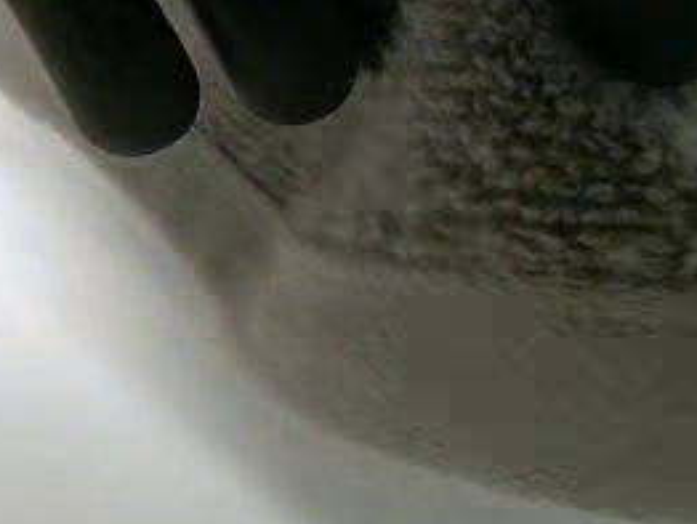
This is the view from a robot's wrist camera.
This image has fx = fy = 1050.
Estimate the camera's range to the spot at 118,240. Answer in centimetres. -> I'd estimate 21 cm.
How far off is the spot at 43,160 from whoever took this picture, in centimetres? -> Depth: 22 cm.
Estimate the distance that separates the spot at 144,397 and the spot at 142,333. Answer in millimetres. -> I'd say 12 mm.
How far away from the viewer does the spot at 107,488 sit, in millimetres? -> Depth: 196 mm.
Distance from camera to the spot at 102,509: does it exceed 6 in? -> Yes.
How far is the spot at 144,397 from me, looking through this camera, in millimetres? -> Roughly 199 mm.
